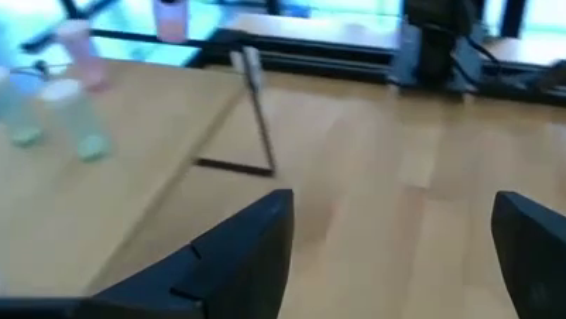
Which is closer: point (493,294), point (524,223)?
Answer: point (524,223)
I need to know which is nearer the camera, point (522,273) or point (99,220).
Answer: point (522,273)
what's the gap in depth from point (551,10) to point (242,3)
[centimetres] Just the number.
Answer: 64.3
How far is point (524,223) to point (493,294) (centimetres)? Just the number.
Answer: 36.6
